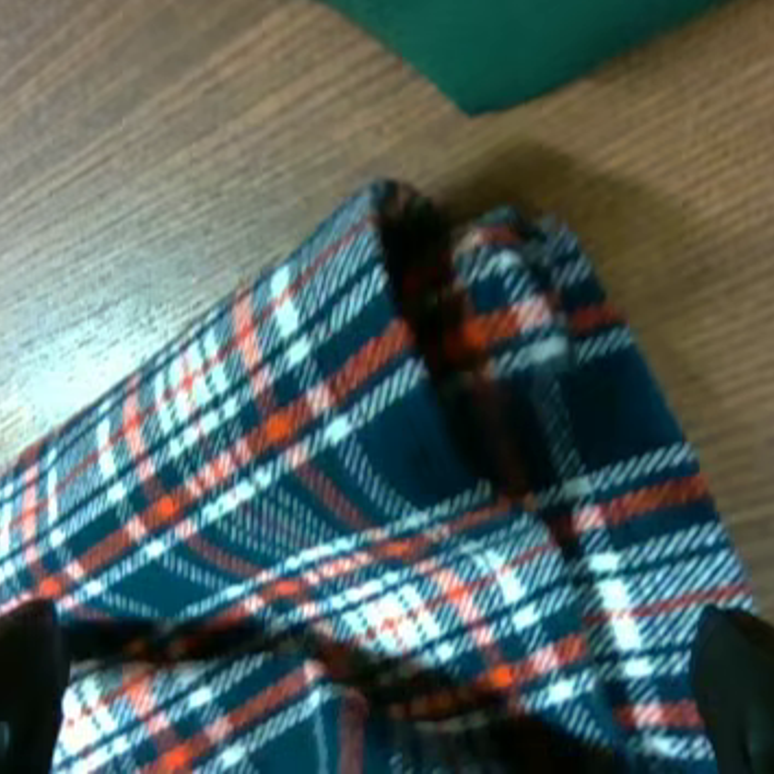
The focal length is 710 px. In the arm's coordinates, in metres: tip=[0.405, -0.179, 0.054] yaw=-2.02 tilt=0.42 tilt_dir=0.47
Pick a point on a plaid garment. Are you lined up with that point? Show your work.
Plaid garment: pixel (374, 508)
Spot straight below the gripper: (458, 544)
Gap right in the picture ≈ -0.013 m
Gap up in the picture ≈ 0.007 m
Picture right, in the arm's axes = (cos(yaw), sin(yaw)) = (cos(-2.02), sin(-2.02)) = (-0.434, -0.901)
Picture up, in the arm's axes = (-sin(yaw), cos(yaw)) = (0.901, -0.434)
Move = gap right * picture right + gap up * picture up = -0.013 * (-0.434, -0.901) + 0.007 * (0.901, -0.434) = (0.012, 0.009) m
New position = tip + move = (0.405, -0.179) + (0.012, 0.009) = (0.417, -0.170) m
Length of the move = sqrt(0.012^2 + 0.009^2) = 0.015 m
Lined up (within 0.02 m)? 0.015 < 0.02, so yes
